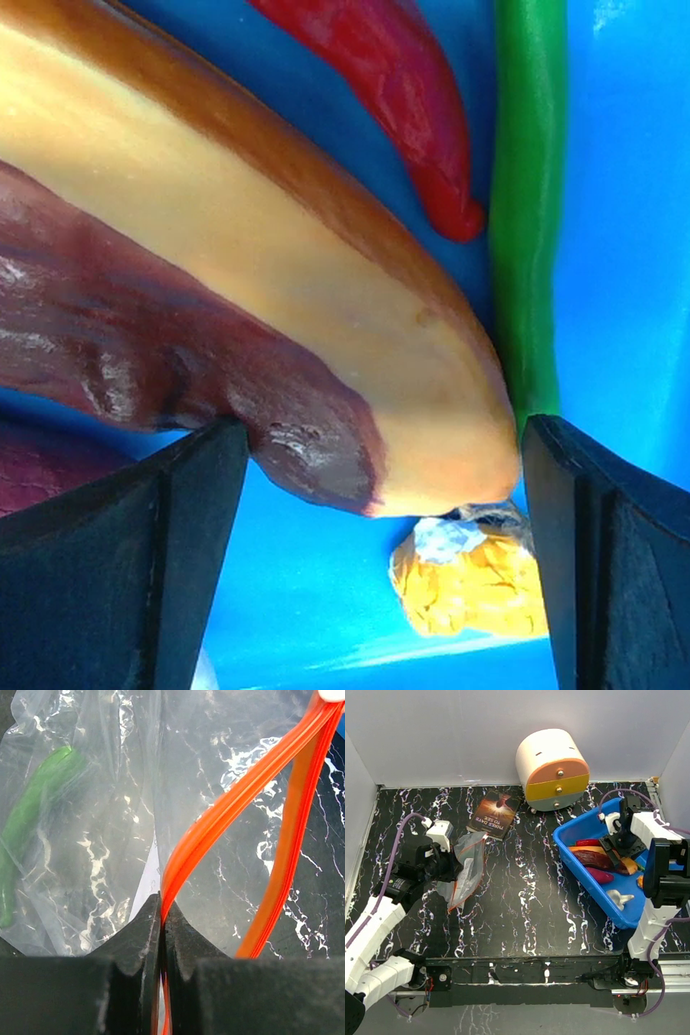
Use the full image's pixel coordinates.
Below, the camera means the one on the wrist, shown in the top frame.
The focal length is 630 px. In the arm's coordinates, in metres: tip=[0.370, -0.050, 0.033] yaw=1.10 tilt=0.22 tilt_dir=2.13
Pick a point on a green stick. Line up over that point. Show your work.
Green stick: at (528, 187)
Spot straight below the gripper: (381, 422)
Gap right in the picture ~ 0.031 m
Gap up in the picture ~ 0.056 m
Picture right, in the arm's axes = (cos(yaw), sin(yaw)) = (cos(1.10), sin(1.10)) = (0.454, 0.891)
Picture up, in the arm's axes = (-sin(yaw), cos(yaw)) = (-0.891, 0.454)
Move = gap right * picture right + gap up * picture up = 0.031 * (0.454, 0.891) + 0.056 * (-0.891, 0.454) = (-0.036, 0.053) m
Target = tip + move = (0.370, -0.050) + (-0.036, 0.053) = (0.334, 0.003) m
Distance to move = sqrt((-0.036)**2 + 0.053**2) = 0.064 m
Lined up already (within 0.02 m)? 0.064 >= 0.02, so no
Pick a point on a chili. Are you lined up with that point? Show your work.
Chili: at (397, 88)
Spot straight below the gripper: (381, 422)
Gap right in the picture ~ 0.005 m
Gap up in the picture ~ 0.076 m
Picture right, in the arm's axes = (cos(yaw), sin(yaw)) = (cos(1.10), sin(1.10)) = (0.454, 0.891)
Picture up, in the arm's axes = (-sin(yaw), cos(yaw)) = (-0.891, 0.454)
Move = gap right * picture right + gap up * picture up = 0.005 * (0.454, 0.891) + 0.076 * (-0.891, 0.454) = (-0.065, 0.039) m
Target = tip + move = (0.370, -0.050) + (-0.065, 0.039) = (0.305, -0.011) m
Distance to move = sqrt((-0.065)**2 + 0.039**2) = 0.076 m
Lined up (within 0.02 m)? 0.076 >= 0.02, so no
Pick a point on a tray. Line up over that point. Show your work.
Tray: at (309, 583)
Spot straight below the gripper: (381, 422)
Gap right in the picture ~ -0.027 m
Gap up in the picture ~ -0.101 m
Picture right, in the arm's axes = (cos(yaw), sin(yaw)) = (cos(1.10), sin(1.10)) = (0.454, 0.891)
Picture up, in the arm's axes = (-sin(yaw), cos(yaw)) = (-0.891, 0.454)
Move = gap right * picture right + gap up * picture up = -0.027 * (0.454, 0.891) + (-0.101) * (-0.891, 0.454) = (0.078, -0.070) m
Target = tip + move = (0.370, -0.050) + (0.078, -0.070) = (0.448, -0.120) m
Distance to move = sqrt(0.078**2 + (-0.070)**2) = 0.105 m
Lined up already (within 0.02 m)? 0.105 >= 0.02, so no
